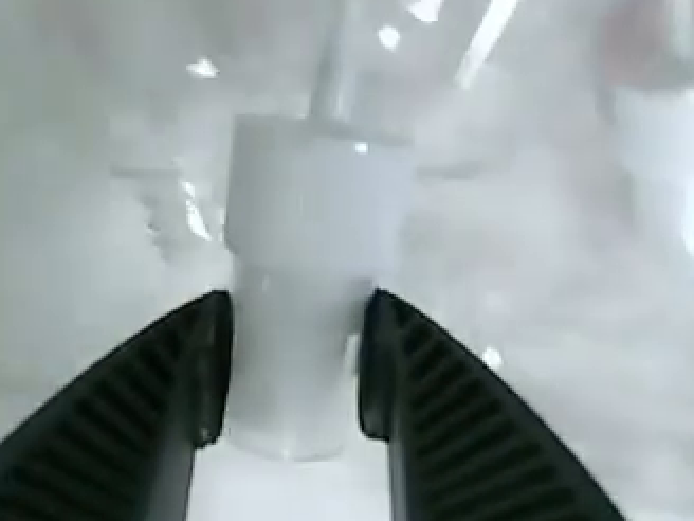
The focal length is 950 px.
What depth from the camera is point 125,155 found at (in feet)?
0.58

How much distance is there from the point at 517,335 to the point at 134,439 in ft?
0.34

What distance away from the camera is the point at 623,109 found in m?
0.18

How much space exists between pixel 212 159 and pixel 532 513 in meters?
0.10

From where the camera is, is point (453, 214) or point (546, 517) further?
point (453, 214)

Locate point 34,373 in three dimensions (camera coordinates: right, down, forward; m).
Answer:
(-0.061, 0.022, 0.187)

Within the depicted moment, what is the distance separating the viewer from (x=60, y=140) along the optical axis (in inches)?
6.90

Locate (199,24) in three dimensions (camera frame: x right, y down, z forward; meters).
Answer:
(-0.027, -0.043, 0.172)

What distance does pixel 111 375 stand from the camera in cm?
11.5

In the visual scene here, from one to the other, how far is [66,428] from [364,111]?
9.3cm

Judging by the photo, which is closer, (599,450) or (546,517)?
(546,517)

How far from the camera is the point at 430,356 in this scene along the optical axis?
0.400 ft

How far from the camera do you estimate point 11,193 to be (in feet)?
0.58

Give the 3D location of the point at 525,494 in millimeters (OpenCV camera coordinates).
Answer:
(18, 24, 98)

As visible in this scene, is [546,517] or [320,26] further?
[320,26]

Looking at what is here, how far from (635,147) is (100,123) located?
0.10m

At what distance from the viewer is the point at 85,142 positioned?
176mm

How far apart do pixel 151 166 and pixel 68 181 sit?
16 mm

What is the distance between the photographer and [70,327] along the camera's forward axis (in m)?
0.18

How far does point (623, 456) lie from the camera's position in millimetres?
198
